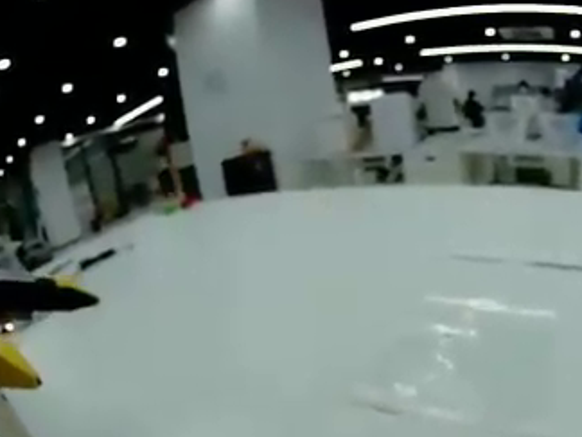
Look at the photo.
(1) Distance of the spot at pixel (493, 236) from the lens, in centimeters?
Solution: It's about 64 cm away.
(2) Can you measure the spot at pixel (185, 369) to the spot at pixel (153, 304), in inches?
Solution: roughly 10 in
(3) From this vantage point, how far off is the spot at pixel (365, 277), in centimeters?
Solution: About 56 cm from the camera.
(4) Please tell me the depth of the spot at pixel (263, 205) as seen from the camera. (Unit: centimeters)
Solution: Depth: 134 cm.
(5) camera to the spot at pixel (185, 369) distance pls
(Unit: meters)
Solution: The spot at pixel (185, 369) sits about 0.42 m away.
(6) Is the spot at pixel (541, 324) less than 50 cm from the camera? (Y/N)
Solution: Y.
